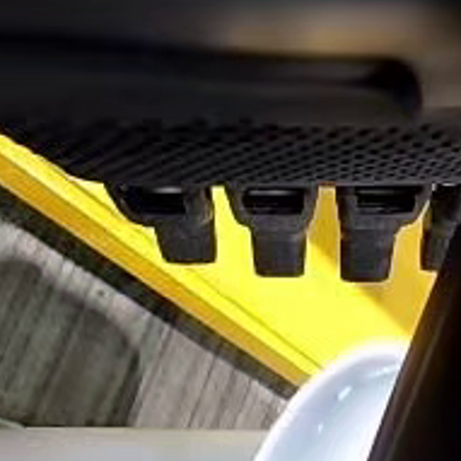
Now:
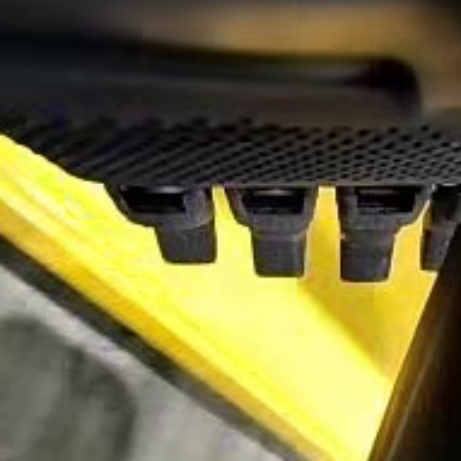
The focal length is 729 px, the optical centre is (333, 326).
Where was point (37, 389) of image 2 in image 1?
[37, 334]
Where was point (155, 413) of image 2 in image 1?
[161, 359]
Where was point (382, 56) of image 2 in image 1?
on the gripper
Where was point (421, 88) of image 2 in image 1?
on the gripper
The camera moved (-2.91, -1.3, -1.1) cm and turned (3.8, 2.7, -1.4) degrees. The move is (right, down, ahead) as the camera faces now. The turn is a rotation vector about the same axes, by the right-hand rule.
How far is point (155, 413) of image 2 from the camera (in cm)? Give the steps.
Match in image 1: (161, 359)
Lens distortion: small
With the camera's turn undone = (161, 359) rotated by (-3.8, -2.7, 1.4) degrees = (122, 404)
Shift in x = 122 - 155 = -33 px
Pixels from centre = 122 - 333 = -211 px
Depth = (focal length * move right - pixels from centre * move ahead) / shift = (729 * (-2.91) - (-211) * (-1.1)) / (-33) = (-2121.39 - 232.1) / (-33) = -2353.49 / (-33) = 71.3 cm
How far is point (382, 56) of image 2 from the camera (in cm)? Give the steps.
Match in image 1: it moves with the camera, so can't triangulate
Estimated depth: about 5.5 cm
